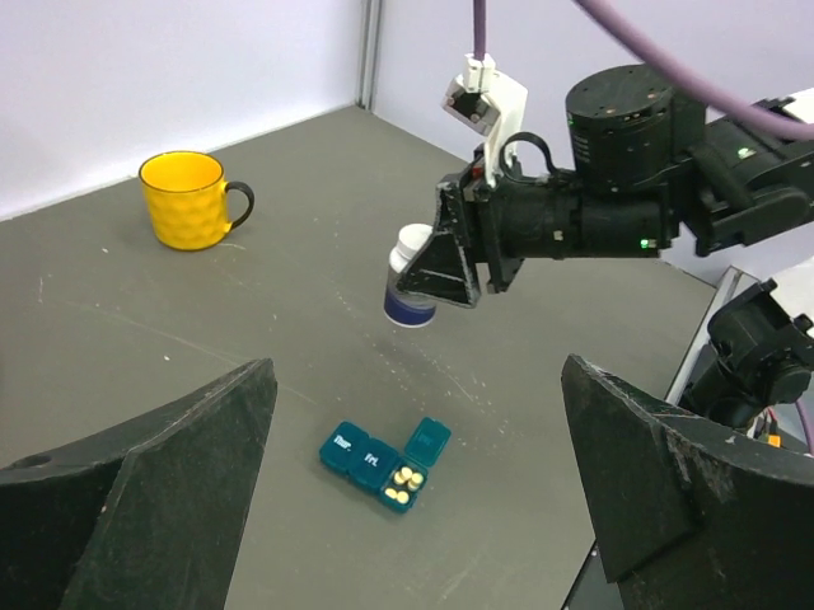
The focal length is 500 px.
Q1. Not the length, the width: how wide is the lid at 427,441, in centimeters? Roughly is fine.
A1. approximately 3 cm

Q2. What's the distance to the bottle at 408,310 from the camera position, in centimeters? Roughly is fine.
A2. approximately 45 cm

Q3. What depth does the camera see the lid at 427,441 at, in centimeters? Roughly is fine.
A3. approximately 43 cm

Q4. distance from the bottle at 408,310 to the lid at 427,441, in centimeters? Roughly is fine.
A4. approximately 12 cm

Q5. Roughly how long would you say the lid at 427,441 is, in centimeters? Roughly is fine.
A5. approximately 4 cm

